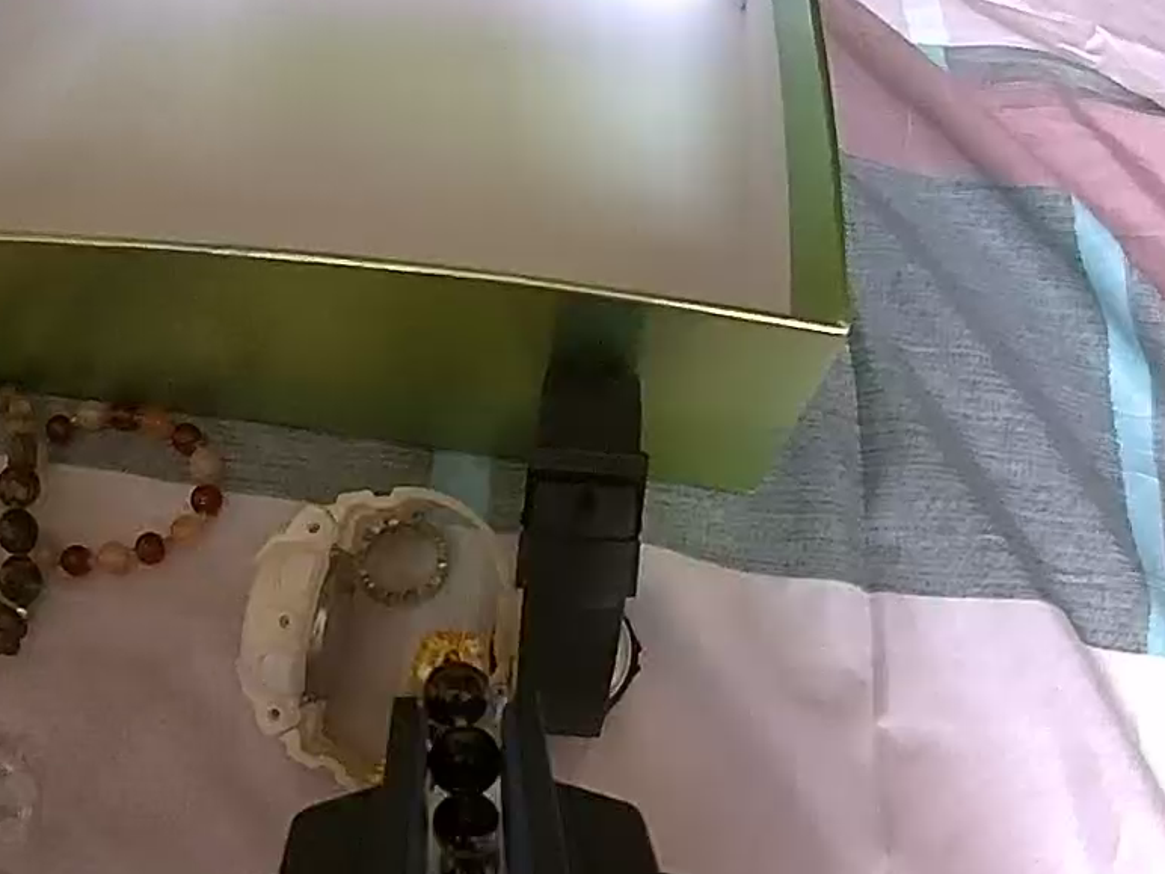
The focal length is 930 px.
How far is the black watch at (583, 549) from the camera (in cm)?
15.6
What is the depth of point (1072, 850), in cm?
18.1
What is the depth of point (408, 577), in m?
0.217
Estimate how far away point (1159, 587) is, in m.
0.208
